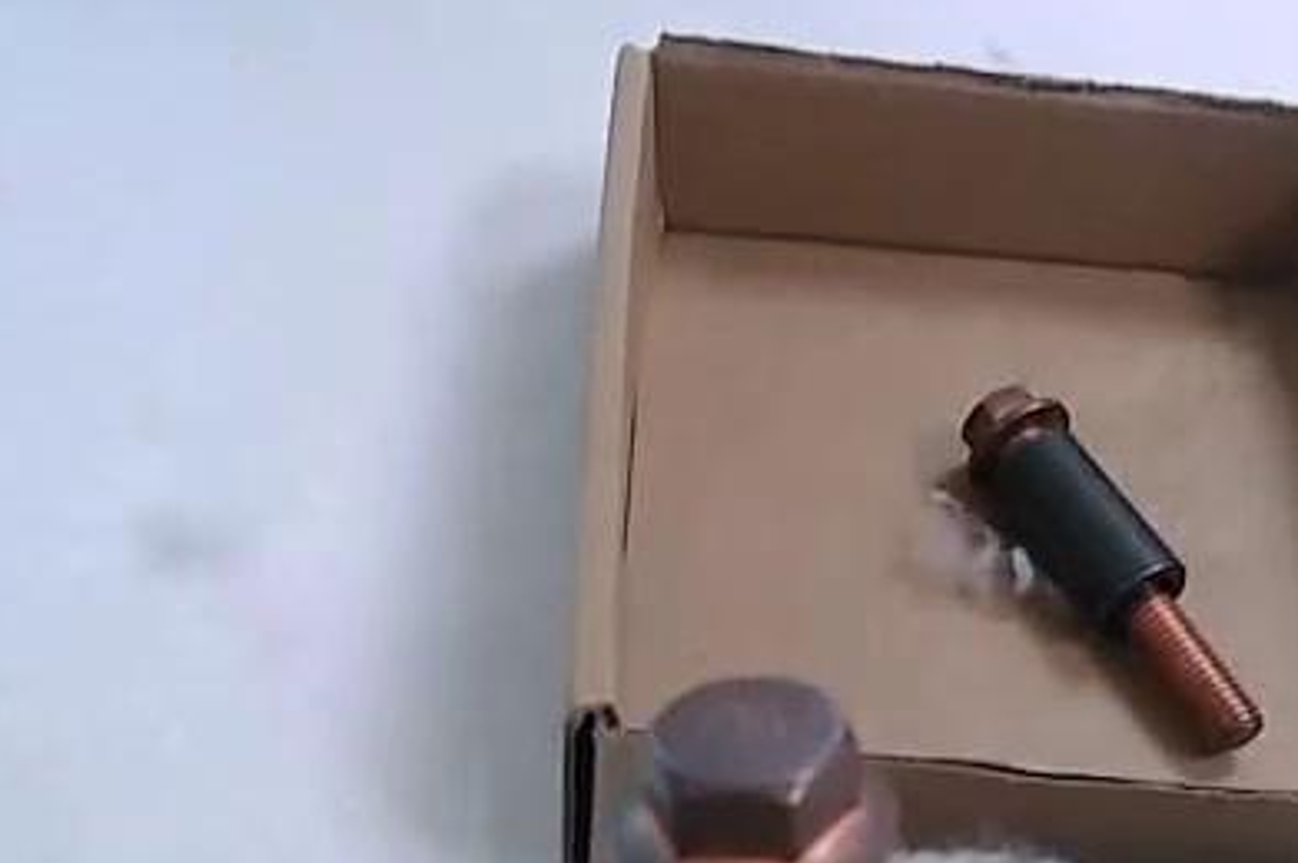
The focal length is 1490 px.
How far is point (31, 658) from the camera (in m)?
0.236
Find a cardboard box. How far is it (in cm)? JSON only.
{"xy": [848, 247], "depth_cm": 32.6}
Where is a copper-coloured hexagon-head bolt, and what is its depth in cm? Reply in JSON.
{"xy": [1067, 512], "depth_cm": 27.0}
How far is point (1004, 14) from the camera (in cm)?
38.6
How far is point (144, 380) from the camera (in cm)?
27.6
